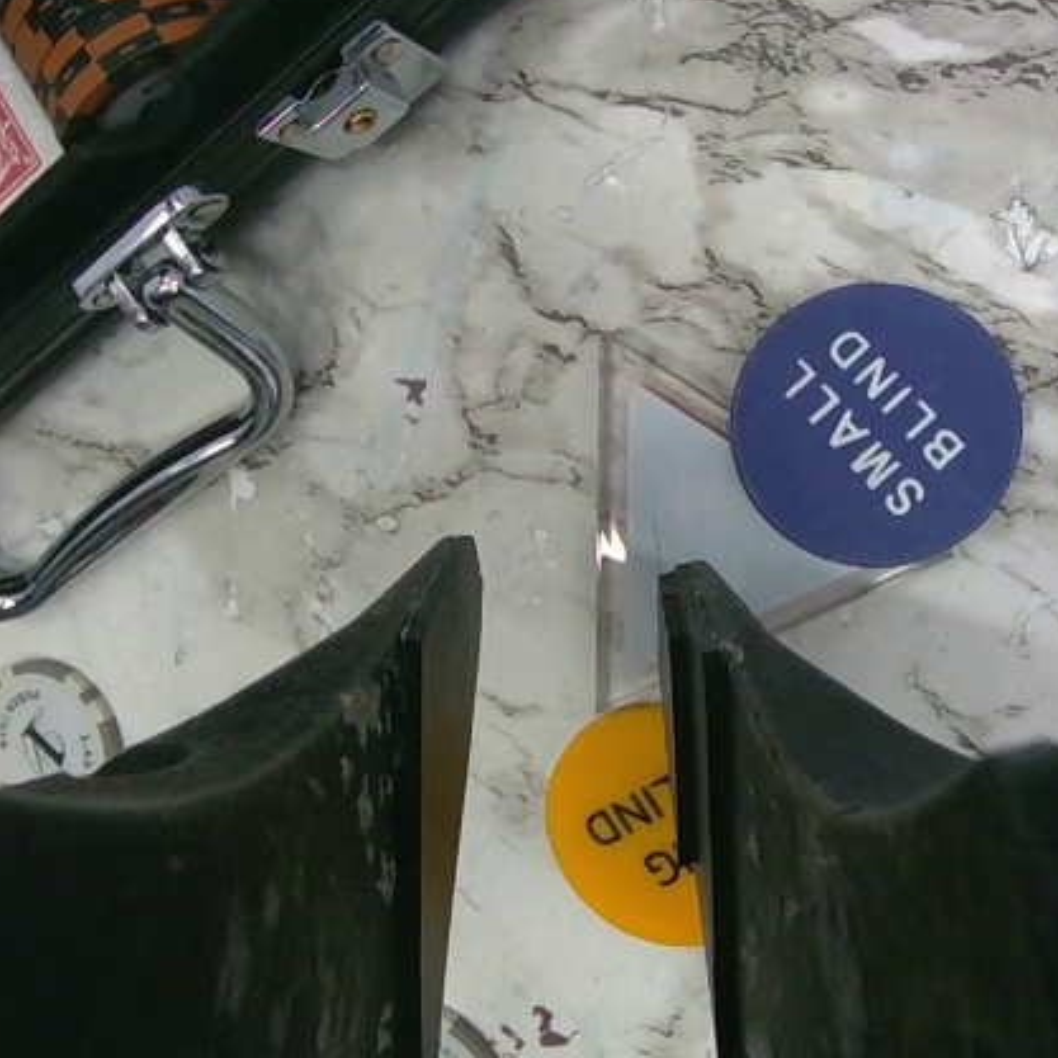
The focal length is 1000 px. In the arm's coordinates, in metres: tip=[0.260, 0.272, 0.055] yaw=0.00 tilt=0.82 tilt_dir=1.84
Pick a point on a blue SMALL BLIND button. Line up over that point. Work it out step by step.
Blue SMALL BLIND button: at (876, 399)
Going straight down, the gripper lands at: (640, 541)
Gap right in the image ≈ 0.043 m
Gap up in the image ≈ 0.027 m
Image right, in the arm's axes = (cos(yaw), sin(yaw)) = (cos(0.00), sin(0.00)) = (1.000, 0.000)
Image up, in the arm's axes = (-sin(yaw), cos(yaw)) = (0.000, 1.000)
Move = gap right × image right + gap up × image up = 0.043 × (1.000, 0.000) + 0.027 × (0.000, 1.000) = (0.043, 0.027) m
New position = tip + move = (0.260, 0.272) + (0.043, 0.027) = (0.303, 0.299) m
Distance to move = √(0.043² + 0.027²) = 0.051 m
Lined up before moving (within 0.02 m)? 0.051 ≥ 0.02, so no
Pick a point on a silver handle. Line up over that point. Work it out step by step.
Silver handle: at (156, 282)
Going straight down, the gripper lands at: (640, 541)
Gap right in the image ≈ -0.078 m
Gap up in the image ≈ 0.049 m
Image right, in the arm's axes = (cos(yaw), sin(yaw)) = (cos(0.00), sin(0.00)) = (1.000, 0.000)
Image up, in the arm's axes = (-sin(yaw), cos(yaw)) = (0.000, 1.000)
Move = gap right × image right + gap up × image up = -0.078 × (1.000, 0.000) + 0.049 × (0.000, 1.000) = (-0.078, 0.049) m
New position = tip + move = (0.260, 0.272) + (-0.078, 0.049) = (0.182, 0.321) m
Distance to move = √((-0.078)² + 0.049²) = 0.092 m
Lined up before moving (within 0.02 m)? 0.092 ≥ 0.02, so no
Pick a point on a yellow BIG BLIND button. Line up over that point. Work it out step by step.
Yellow BIG BLIND button: at (612, 830)
Going straight down, the gripper lands at: (640, 541)
Gap right in the image ≈ -0.006 m
Gap up in the image ≈ -0.057 m
Image right, in the arm's axes = (cos(yaw), sin(yaw)) = (cos(0.00), sin(0.00)) = (1.000, 0.000)
Image up, in the arm's axes = (-sin(yaw), cos(yaw)) = (0.000, 1.000)
Move = gap right × image right + gap up × image up = -0.006 × (1.000, 0.000) + (-0.057) × (0.000, 1.000) = (-0.006, -0.057) m
New position = tip + move = (0.260, 0.272) + (-0.006, -0.057) = (0.254, 0.215) m
Distance to move = √((-0.006)² + (-0.057)²) = 0.057 m
Lined up before moving (within 0.02 m)? 0.057 ≥ 0.02, so no
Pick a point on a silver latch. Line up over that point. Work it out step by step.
Silver latch: at (353, 105)
Going straight down, the gripper lands at: (640, 541)
Gap right in the image ≈ -0.037 m
Gap up in the image ≈ 0.075 m
Image right, in the arm's axes = (cos(yaw), sin(yaw)) = (cos(0.00), sin(0.00)) = (1.000, 0.000)
Image up, in the arm's axes = (-sin(yaw), cos(yaw)) = (0.000, 1.000)
Move = gap right × image right + gap up × image up = -0.037 × (1.000, 0.000) + 0.075 × (0.000, 1.000) = (-0.037, 0.075) m
New position = tip + move = (0.260, 0.272) + (-0.037, 0.075) = (0.223, 0.347) m
Distance to move = √((-0.037)² + 0.075²) = 0.084 m
Lined up before moving (within 0.02 m)? 0.084 ≥ 0.02, so no
